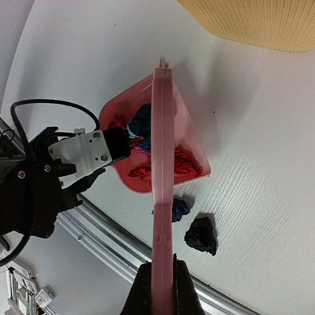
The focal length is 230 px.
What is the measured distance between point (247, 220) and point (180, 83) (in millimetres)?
227

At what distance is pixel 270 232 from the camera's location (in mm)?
292

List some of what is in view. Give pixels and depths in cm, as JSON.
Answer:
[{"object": "navy scrap", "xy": [180, 209], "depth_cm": 33.2}, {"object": "black scrap", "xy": [201, 235], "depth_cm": 32.0}, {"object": "pink brush", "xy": [164, 164], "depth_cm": 9.9}]

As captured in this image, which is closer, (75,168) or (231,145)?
(75,168)

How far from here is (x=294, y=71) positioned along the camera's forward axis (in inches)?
9.84

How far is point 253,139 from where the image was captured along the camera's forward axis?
289 millimetres

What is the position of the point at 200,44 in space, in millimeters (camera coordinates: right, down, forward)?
(63, -166, 301)

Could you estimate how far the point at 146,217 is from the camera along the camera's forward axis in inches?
15.02

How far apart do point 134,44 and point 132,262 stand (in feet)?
1.294

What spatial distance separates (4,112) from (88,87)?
35.6cm

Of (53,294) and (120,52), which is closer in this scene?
(120,52)

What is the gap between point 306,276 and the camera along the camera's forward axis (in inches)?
10.64

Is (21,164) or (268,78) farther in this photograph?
(268,78)

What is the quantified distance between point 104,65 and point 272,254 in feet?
1.389

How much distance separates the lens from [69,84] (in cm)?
42.1

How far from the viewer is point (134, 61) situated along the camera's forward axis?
0.351m

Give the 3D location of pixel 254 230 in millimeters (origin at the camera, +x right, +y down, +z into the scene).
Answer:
(144, 108, 302)

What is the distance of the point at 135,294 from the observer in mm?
67
